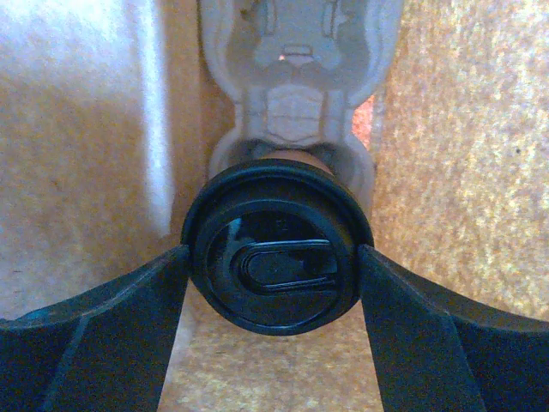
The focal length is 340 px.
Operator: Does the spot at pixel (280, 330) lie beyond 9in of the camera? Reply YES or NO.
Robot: NO
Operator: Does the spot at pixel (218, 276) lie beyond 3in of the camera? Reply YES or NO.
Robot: YES
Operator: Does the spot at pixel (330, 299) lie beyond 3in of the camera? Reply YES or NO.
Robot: YES
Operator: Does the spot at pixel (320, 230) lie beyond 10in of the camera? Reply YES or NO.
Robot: NO
